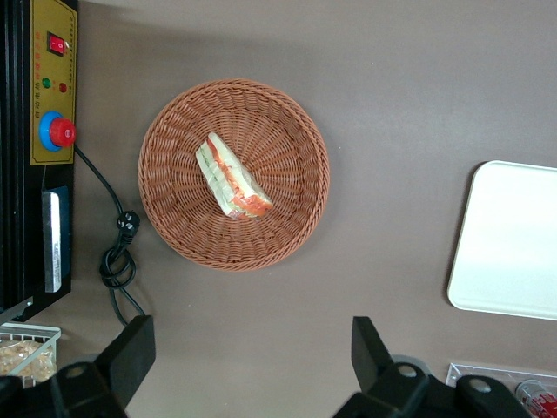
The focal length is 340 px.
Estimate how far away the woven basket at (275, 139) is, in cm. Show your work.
Real size: about 28.9 cm
Edge pixels: (234, 79), (234, 270)
Size in the image = 270 - 79 = 191 px
Depth = focal length * real size / size in the image = 340 * 28.9 / 191 = 51.4 cm
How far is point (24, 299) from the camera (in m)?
0.47
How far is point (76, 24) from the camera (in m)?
0.51
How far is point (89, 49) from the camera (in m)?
0.53
